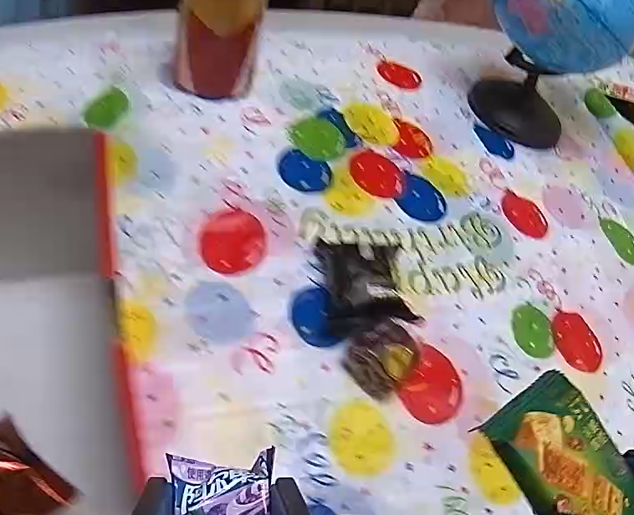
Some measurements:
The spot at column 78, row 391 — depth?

306mm.

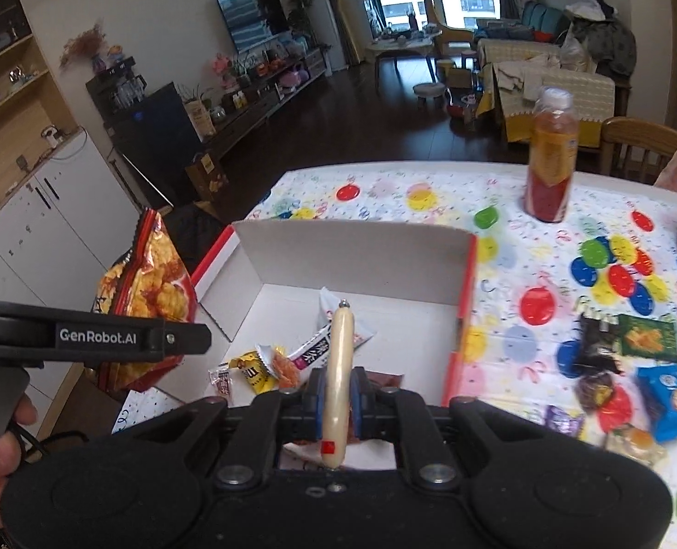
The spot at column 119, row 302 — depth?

158mm.

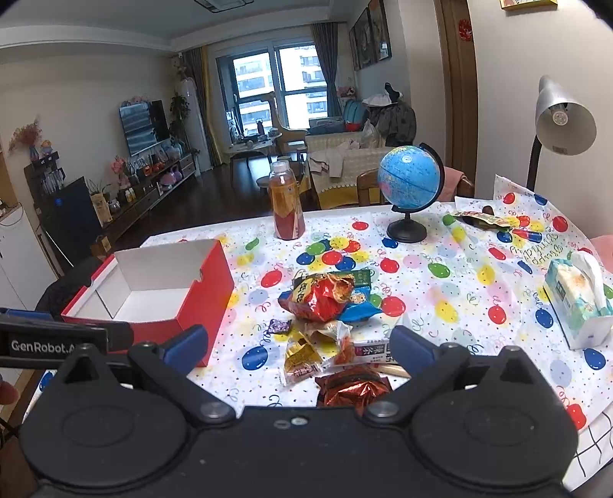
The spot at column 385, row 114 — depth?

1957mm.

